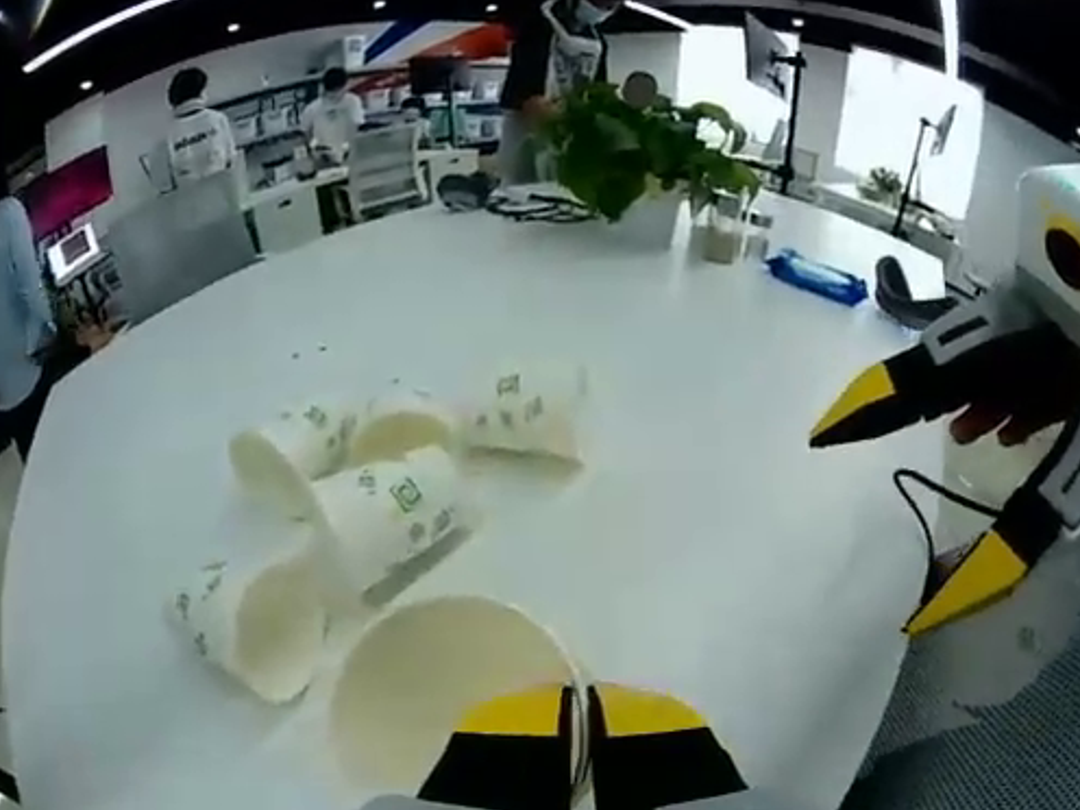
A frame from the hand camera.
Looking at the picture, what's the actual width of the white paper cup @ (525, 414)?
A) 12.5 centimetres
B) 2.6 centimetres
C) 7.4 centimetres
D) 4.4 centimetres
C
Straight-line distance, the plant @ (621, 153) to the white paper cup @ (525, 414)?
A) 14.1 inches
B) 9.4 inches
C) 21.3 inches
C
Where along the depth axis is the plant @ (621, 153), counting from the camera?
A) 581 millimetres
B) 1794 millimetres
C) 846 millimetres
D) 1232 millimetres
A
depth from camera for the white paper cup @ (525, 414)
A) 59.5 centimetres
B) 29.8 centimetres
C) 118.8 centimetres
B
